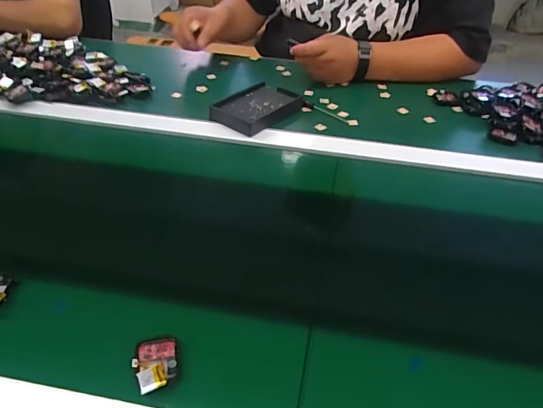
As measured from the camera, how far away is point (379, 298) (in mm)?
1091

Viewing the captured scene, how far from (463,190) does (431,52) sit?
27.8cm

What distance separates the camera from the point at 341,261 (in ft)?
3.598

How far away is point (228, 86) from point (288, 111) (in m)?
0.153

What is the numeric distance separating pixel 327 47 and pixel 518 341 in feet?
2.492

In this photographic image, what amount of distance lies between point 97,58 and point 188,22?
178mm

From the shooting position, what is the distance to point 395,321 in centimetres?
108.1

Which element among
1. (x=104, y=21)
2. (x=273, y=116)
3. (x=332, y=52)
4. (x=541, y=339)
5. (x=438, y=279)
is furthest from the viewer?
(x=104, y=21)

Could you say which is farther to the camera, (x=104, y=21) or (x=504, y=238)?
(x=104, y=21)

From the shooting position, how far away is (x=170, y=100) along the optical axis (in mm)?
755

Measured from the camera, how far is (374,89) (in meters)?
0.821

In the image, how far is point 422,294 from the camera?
3.497 ft

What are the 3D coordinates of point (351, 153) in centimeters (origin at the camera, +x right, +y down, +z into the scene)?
(12.5, -7.8, 67.6)

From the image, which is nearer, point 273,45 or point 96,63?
point 96,63

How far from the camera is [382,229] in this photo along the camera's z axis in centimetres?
107.8

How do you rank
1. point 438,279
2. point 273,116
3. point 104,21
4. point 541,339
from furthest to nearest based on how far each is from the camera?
point 104,21 > point 438,279 > point 541,339 > point 273,116

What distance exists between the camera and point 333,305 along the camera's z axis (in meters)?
1.093

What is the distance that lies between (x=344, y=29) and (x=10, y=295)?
0.774m

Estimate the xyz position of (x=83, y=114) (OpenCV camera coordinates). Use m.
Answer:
(-0.295, -0.140, 0.701)

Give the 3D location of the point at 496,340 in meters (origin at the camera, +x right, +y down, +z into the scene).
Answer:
(0.513, 0.310, 0.987)

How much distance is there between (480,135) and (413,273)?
0.462 m

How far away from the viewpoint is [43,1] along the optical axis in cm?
92.5

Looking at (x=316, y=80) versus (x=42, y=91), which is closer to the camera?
(x=42, y=91)
